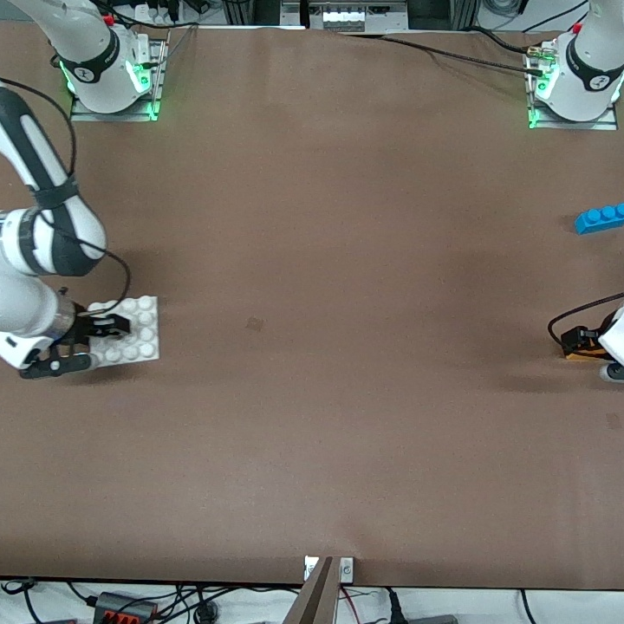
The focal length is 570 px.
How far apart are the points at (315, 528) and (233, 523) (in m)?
0.145
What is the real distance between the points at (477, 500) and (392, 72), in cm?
93.4
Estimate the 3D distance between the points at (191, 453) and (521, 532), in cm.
60.1
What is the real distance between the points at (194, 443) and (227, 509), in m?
0.133
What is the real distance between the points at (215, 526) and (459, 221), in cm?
76.1
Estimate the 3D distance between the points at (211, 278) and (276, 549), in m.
0.527
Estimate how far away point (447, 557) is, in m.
0.972
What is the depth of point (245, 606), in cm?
95.4
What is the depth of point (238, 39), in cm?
133.7
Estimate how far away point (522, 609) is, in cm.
94.9
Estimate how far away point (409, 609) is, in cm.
95.3
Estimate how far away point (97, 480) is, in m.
1.012
